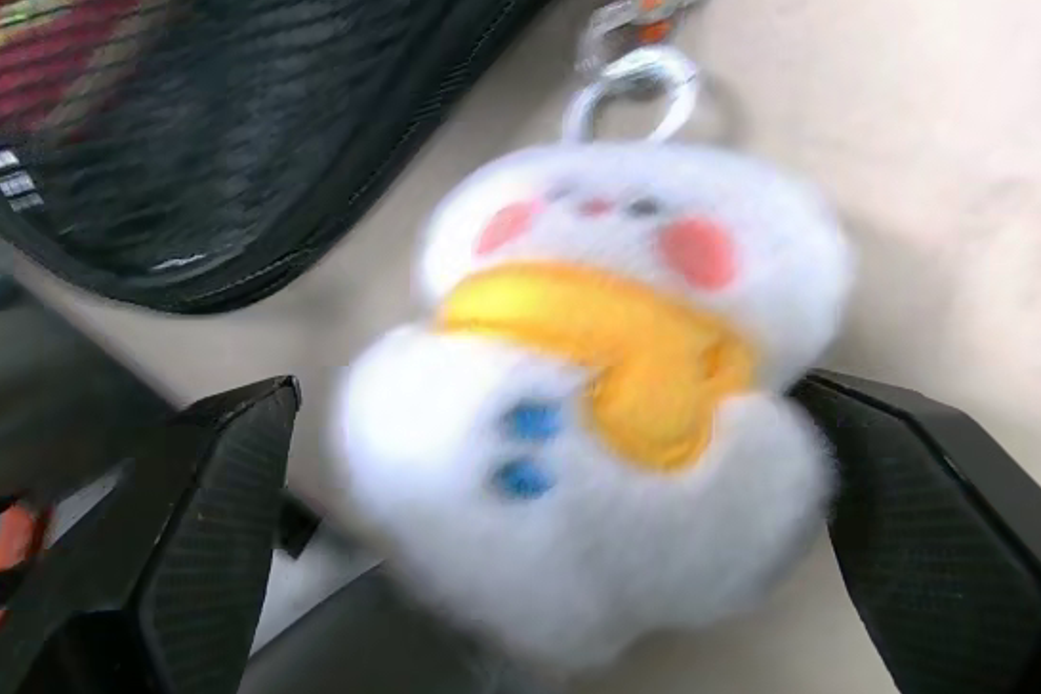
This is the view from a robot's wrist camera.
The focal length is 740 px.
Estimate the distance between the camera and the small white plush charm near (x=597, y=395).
7.9 centimetres

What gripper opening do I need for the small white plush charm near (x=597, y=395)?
5.5 centimetres

